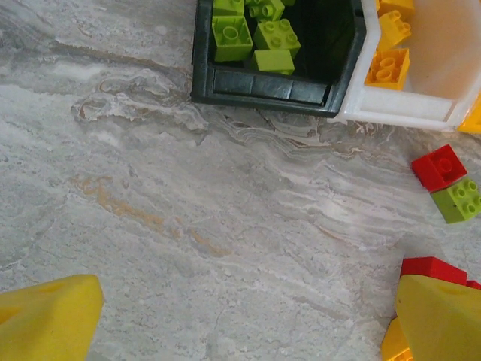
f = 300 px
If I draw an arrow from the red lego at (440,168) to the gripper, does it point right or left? Left.
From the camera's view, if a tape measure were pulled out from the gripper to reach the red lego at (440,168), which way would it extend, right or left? Right.
